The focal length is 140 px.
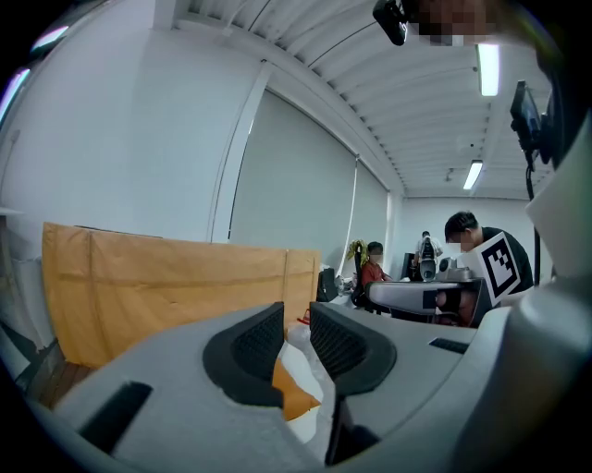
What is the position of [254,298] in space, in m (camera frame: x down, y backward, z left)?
(0.431, -0.872, 0.274)

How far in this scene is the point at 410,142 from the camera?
152.8 centimetres

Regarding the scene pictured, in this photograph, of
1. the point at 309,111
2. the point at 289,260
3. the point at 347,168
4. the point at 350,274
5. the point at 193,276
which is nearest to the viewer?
the point at 193,276

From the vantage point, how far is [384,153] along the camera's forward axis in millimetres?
1972

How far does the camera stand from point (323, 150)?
144.4 cm

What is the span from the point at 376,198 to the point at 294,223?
6.524 feet

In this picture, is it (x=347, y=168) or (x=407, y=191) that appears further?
(x=407, y=191)

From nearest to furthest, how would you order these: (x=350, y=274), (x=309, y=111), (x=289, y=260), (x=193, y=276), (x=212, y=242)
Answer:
(x=193, y=276)
(x=212, y=242)
(x=289, y=260)
(x=309, y=111)
(x=350, y=274)

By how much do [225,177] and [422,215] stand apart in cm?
423.3

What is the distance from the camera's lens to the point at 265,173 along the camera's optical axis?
3.475ft

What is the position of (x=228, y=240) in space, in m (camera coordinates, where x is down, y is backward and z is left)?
(0.040, -0.932, 0.471)

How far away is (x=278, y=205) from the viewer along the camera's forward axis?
1.17 metres

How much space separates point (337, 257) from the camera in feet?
5.79

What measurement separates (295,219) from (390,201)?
279.0 cm

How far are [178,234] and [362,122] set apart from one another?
230.0cm

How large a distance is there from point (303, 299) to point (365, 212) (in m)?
1.77

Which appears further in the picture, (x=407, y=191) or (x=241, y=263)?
(x=407, y=191)

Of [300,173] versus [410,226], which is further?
[410,226]

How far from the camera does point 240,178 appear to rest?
37.22 inches

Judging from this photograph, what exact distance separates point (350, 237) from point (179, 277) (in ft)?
6.38

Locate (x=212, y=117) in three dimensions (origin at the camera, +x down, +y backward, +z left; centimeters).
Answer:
(-73.6, -64.1, 52.0)

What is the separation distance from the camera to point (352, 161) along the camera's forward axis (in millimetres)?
1845

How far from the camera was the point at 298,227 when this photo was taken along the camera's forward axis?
1318 millimetres
